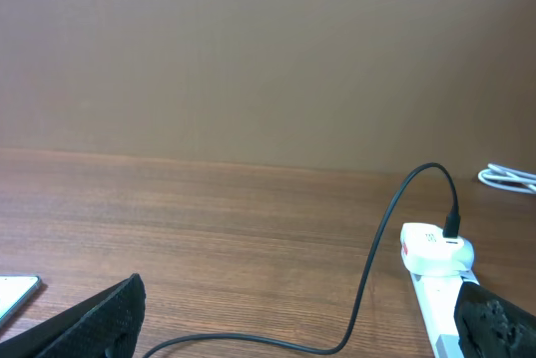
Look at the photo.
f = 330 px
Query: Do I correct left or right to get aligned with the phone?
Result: Left
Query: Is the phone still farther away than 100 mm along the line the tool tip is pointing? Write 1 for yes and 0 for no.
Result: 1
